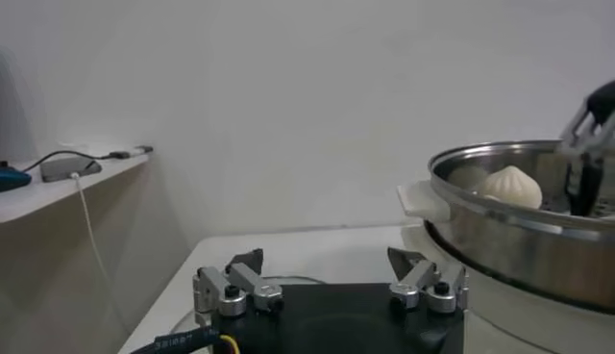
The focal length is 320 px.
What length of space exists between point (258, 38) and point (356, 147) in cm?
29.8

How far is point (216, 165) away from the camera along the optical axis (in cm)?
70.3

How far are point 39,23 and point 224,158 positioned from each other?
0.448 m

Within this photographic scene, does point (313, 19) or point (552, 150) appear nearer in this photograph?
point (552, 150)

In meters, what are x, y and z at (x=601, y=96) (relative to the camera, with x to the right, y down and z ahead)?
(0.226, -0.065, 0.244)

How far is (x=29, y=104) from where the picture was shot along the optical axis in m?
0.678

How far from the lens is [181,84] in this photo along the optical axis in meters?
0.655

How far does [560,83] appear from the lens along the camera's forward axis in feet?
2.044

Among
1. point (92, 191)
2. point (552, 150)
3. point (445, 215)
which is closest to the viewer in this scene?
point (445, 215)

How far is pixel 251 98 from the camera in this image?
0.658 m

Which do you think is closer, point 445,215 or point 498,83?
point 445,215

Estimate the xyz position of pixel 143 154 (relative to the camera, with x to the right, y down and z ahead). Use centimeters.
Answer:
(-35.7, -5.5, 67.1)

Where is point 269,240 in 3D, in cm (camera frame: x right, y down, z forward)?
(-9.0, 13.3, 69.3)

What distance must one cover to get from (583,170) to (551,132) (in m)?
0.496

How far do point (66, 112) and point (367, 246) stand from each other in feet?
2.320

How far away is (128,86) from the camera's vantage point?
25.98 inches

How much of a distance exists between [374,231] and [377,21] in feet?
1.408

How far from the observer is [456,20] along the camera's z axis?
59.8 centimetres

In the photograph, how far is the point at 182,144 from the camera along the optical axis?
0.692 meters

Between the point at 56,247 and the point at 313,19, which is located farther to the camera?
the point at 56,247

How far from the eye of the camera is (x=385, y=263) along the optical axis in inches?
22.75

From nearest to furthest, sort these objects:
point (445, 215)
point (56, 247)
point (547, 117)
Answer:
1. point (445, 215)
2. point (547, 117)
3. point (56, 247)

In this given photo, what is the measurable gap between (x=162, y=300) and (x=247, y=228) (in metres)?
0.258
